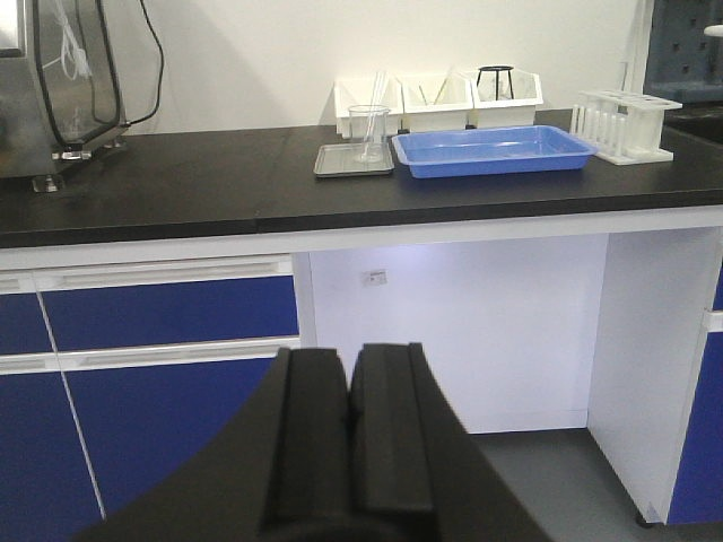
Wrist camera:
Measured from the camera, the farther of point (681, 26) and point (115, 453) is point (681, 26).
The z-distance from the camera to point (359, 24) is 1.40 metres.
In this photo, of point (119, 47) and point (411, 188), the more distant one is point (119, 47).
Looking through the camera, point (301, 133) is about 1.38 metres away.
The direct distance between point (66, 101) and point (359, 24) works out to 0.71 metres.
